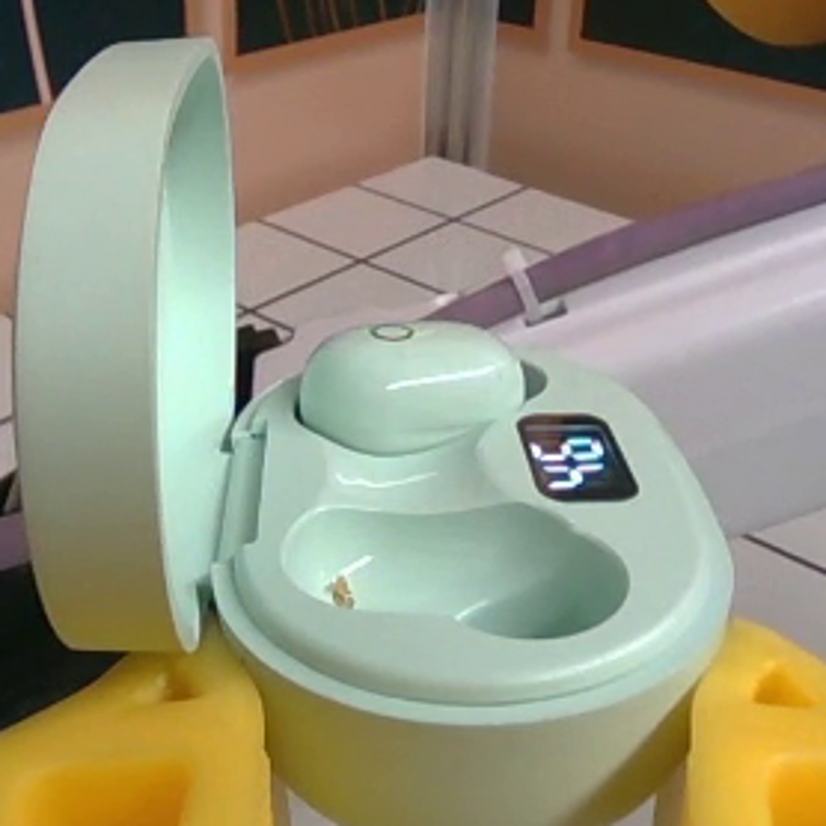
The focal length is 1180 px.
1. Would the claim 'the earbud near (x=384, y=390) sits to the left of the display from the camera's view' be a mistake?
no
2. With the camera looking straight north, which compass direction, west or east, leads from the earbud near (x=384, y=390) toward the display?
east
